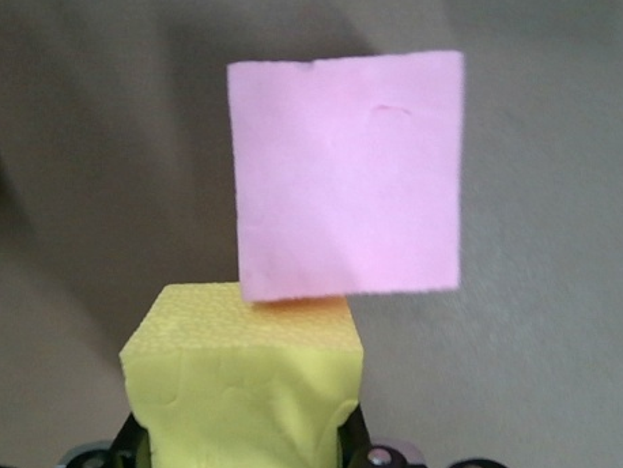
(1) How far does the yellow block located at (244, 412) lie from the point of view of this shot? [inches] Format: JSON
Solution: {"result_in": 4.9}
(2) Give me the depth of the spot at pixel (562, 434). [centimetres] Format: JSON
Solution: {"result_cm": 22.4}
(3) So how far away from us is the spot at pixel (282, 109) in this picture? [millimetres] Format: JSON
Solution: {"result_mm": 131}
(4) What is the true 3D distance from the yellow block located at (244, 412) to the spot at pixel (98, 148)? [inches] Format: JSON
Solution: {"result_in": 4.5}
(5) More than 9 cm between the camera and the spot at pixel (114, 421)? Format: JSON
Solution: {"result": true}
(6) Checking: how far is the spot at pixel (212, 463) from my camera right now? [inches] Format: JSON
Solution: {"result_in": 5.0}
